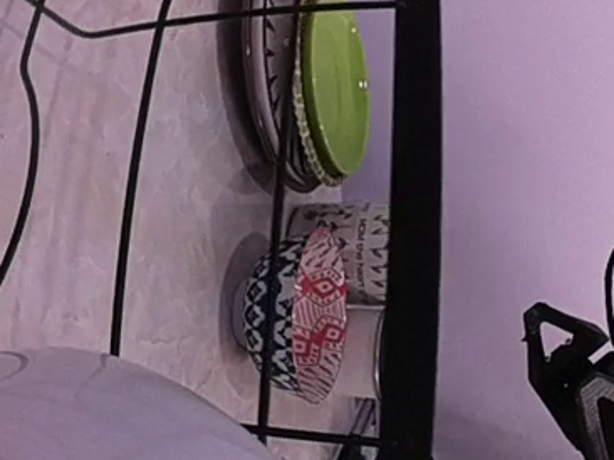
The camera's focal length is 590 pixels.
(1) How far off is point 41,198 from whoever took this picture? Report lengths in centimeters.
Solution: 22.4 centimeters
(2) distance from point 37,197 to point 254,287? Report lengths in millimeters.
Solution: 170 millimeters
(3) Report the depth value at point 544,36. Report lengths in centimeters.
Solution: 60.8 centimeters
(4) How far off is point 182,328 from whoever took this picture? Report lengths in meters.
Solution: 0.331 meters
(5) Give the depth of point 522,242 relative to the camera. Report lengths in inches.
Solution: 26.6 inches
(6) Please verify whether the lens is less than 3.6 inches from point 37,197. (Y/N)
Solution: N
